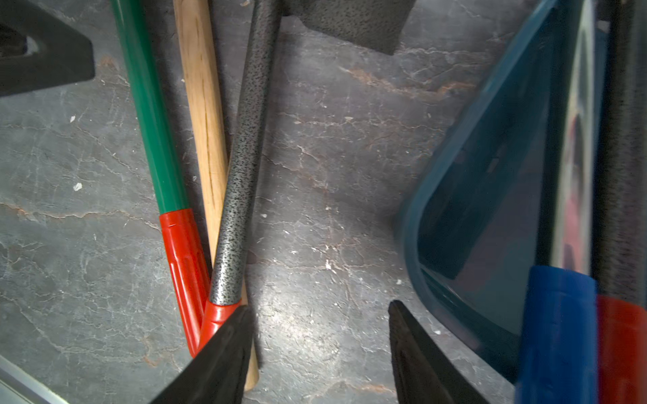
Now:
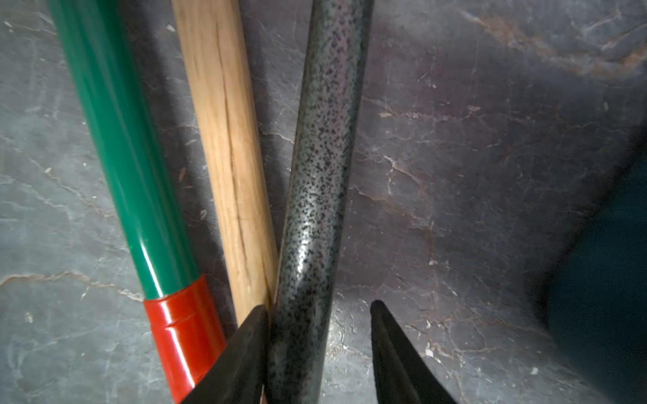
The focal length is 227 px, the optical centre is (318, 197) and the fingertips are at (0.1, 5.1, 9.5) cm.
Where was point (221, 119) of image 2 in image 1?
[203, 123]
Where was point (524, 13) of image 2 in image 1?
[375, 66]
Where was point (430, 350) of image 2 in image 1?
[329, 264]
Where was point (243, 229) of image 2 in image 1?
[212, 179]
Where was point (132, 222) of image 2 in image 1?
[156, 173]
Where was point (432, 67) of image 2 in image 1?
[323, 97]
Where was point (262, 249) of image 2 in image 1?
[221, 190]
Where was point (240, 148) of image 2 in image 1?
[212, 137]
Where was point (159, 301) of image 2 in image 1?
[166, 215]
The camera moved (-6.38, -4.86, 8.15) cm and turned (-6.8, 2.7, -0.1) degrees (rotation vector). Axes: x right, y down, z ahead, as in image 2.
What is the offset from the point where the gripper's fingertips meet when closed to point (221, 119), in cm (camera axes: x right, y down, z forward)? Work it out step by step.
Same point in image 1: (203, 123)
Lens distortion: small
With the camera's turn undone = (203, 123) rotated by (6.8, -2.7, 0.1) degrees = (183, 89)
Disparity in x = 183 - 221 = -38 px
Pixels from centre = 183 - 318 = -135 px
Depth = (focal length * move right - pixels from centre * move ahead) / disparity = (227 * (-6.38) - (-135) * 8.15) / (-38) = (-1448.26 - (-1100.25)) / (-38) = -348.01 / (-38) = 9.2 cm
Right of the camera: about -3.9 cm
Down from the camera: about -3.0 cm
From the fingertips = (right, down, depth) - fingertips = (-3.9, -3.0, 9.2) - (0.1, 5.1, 9.5) = (-4.0, -8.1, -0.3) cm
Between the fingers? no
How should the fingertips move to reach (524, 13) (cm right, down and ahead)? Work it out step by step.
Same point in image 1: (375, 66)
Lens distortion: small
With the camera's turn undone = (375, 66) rotated by (6.8, -2.7, 0.1) degrees = (368, 29)
Disparity in x = 368 - 524 = -156 px
Pixels from centre = 368 - 318 = 50 px
Depth = (focal length * move right - pixels from centre * move ahead) / disparity = (227 * (-6.38) - 50 * 8.15) / (-156) = (-1448.26 - 407.5) / (-156) = -1855.76 / (-156) = 11.9 cm
Right of the camera: about 10.9 cm
Down from the camera: about -9.0 cm
From the fingertips = (right, down, depth) - fingertips = (10.9, -9.0, 11.9) - (0.1, 5.1, 9.5) = (10.8, -14.1, 2.4) cm
Between the fingers? no
